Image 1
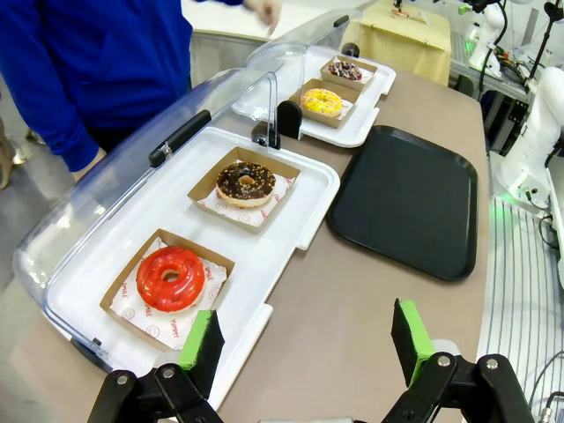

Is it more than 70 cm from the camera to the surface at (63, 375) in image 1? no
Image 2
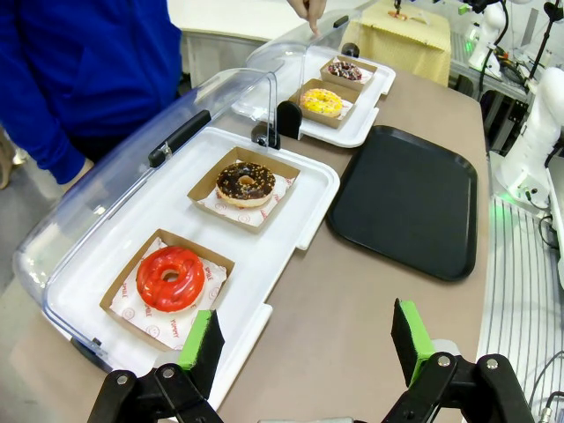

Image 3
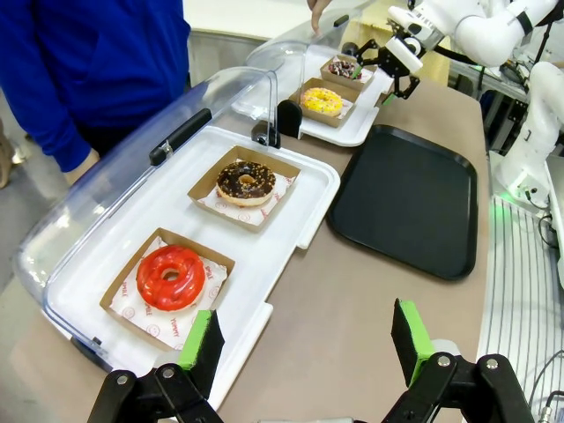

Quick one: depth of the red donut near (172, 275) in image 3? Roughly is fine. 40 cm
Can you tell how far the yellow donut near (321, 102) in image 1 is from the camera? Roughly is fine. 68 cm
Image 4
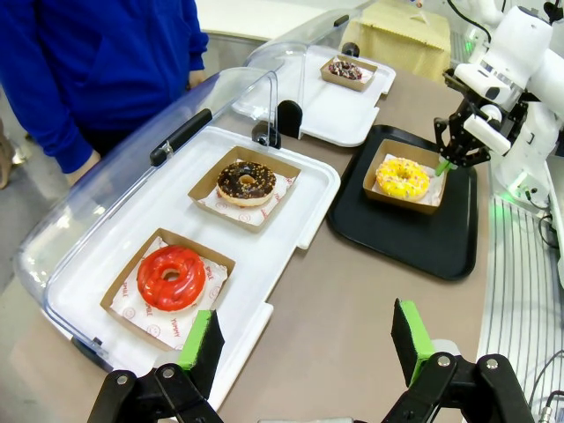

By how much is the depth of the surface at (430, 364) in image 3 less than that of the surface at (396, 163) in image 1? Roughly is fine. 53 cm
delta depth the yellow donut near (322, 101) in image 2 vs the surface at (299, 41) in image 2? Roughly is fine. 11 cm
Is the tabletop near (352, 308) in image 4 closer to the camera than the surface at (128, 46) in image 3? yes
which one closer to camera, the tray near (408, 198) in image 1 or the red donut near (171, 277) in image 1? the red donut
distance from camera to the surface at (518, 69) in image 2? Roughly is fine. 133 cm
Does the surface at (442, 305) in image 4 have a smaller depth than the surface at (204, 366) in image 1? no
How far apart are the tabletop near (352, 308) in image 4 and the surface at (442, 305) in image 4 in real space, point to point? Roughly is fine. 14 cm
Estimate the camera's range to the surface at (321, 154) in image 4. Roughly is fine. 62 cm
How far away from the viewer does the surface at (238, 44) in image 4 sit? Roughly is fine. 111 cm
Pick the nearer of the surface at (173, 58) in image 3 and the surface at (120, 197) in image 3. the surface at (120, 197) in image 3
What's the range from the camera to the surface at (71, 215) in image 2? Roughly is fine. 25 cm
